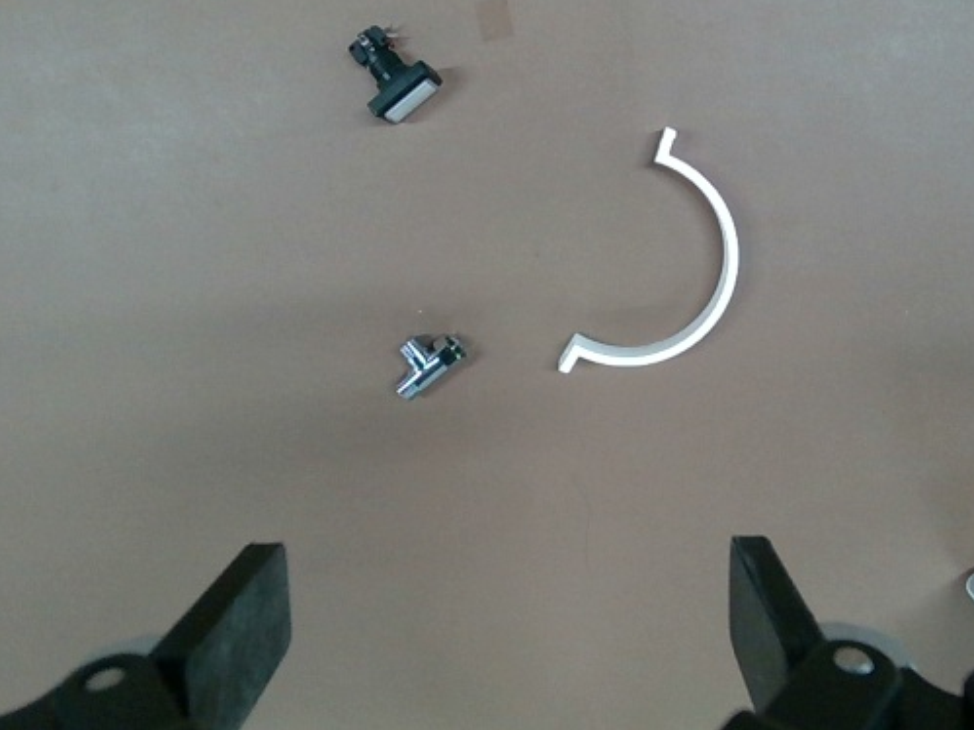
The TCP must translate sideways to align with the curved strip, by 0.049 metres to the right.
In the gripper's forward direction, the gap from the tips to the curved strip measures 0.395 metres.
